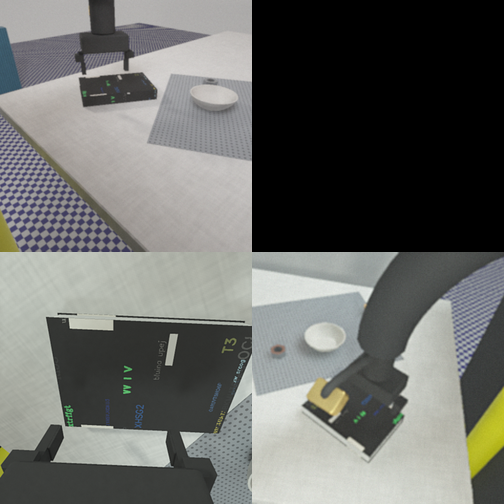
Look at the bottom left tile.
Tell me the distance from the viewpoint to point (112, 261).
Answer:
Its depth is about 5.5 in.
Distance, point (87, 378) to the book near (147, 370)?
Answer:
About 2.3 in, straight-line.
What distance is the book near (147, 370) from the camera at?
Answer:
It's 6.2 in away.
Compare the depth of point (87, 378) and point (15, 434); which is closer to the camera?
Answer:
point (87, 378)
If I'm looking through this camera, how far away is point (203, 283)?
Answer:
The camera is 5.7 in from point (203, 283).
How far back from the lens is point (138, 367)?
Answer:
Estimated at 6.2 in.
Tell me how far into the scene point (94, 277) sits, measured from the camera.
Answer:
Estimated at 5.7 in.
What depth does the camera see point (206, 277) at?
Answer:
Its depth is about 5.6 in.
